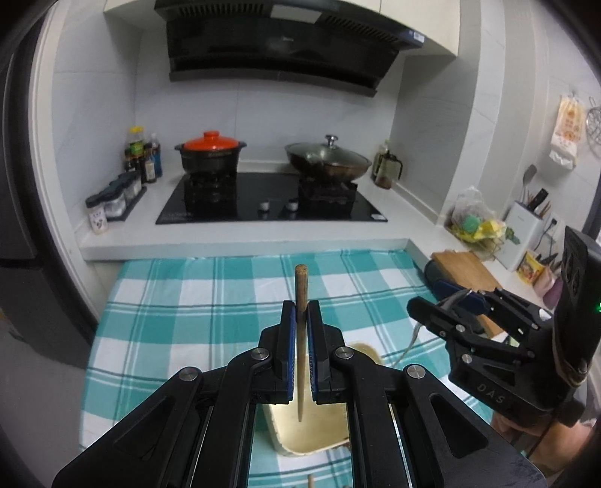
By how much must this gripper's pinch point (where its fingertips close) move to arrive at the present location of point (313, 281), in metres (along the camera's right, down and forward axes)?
(0.036, 0.046, 0.435)

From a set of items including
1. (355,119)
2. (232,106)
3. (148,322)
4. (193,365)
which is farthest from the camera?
(355,119)

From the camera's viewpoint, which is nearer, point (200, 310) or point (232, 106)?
point (200, 310)

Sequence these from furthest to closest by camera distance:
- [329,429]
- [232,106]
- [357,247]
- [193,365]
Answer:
[232,106] → [357,247] → [193,365] → [329,429]

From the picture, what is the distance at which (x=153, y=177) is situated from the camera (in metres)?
0.806

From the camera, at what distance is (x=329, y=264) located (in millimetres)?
623

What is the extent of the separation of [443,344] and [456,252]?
33.5 cm

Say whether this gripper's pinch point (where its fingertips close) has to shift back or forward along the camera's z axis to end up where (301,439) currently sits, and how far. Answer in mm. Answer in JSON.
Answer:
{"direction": "forward", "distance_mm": 135}

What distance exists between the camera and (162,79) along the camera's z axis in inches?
26.08

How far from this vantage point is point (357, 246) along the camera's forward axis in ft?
2.182

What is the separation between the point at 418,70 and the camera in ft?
2.419

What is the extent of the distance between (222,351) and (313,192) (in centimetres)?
61.6

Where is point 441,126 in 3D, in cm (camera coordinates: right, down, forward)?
(57.8, -49.3, 71.0)

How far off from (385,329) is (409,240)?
13.78 inches

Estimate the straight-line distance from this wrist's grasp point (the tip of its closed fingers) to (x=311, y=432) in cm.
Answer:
29.1

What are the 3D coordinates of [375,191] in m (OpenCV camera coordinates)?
(0.354, -0.265, 1.009)

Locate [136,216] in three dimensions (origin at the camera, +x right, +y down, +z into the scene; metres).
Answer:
(-0.512, -0.104, 0.601)

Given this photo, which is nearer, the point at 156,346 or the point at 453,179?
the point at 156,346

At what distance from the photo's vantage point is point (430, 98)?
72.6 centimetres

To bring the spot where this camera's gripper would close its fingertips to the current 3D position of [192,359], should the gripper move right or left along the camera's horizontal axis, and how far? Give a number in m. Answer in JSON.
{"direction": "left", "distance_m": 0.193}

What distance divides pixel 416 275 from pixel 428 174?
1.589 ft

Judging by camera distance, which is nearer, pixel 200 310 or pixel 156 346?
pixel 156 346

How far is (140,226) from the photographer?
56.2 centimetres

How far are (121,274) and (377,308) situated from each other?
65.3 centimetres

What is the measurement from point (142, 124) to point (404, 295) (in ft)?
3.943

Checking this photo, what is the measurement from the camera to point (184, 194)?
729mm

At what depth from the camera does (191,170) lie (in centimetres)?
67.2
